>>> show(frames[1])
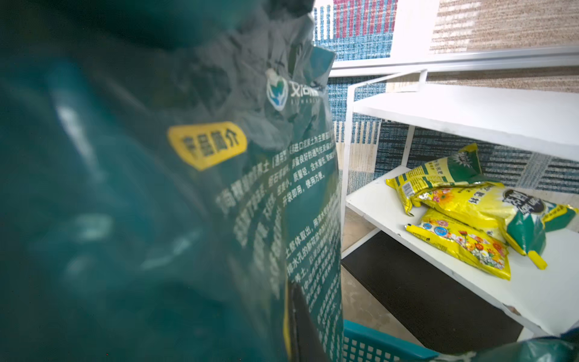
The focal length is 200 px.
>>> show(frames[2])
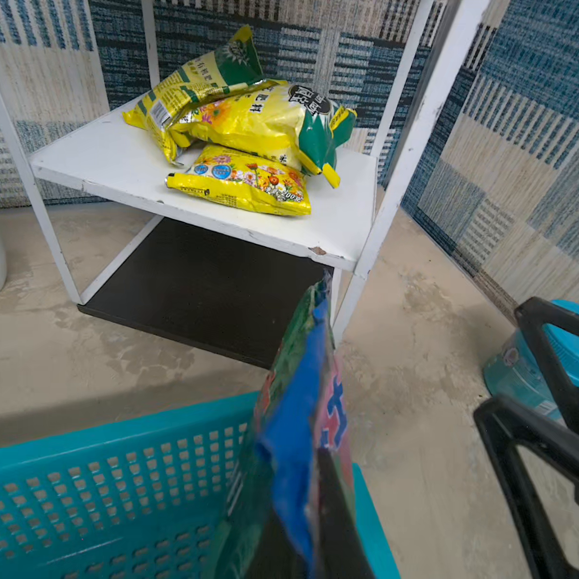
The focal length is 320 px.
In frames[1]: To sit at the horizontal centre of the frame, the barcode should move left.
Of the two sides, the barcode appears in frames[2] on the left.
